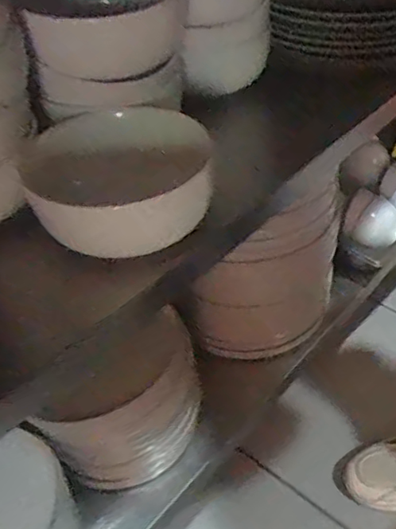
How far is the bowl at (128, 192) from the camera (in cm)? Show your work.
Opposite edges: (19, 175), (213, 175)
Real size ≈ 15.7 cm
Apparent size = 213 - 19 = 194 px
Focal length ≈ 570 px
Distance = focal length * real size / apparent size = 570 * 15.7 / 194 = 46.1 cm
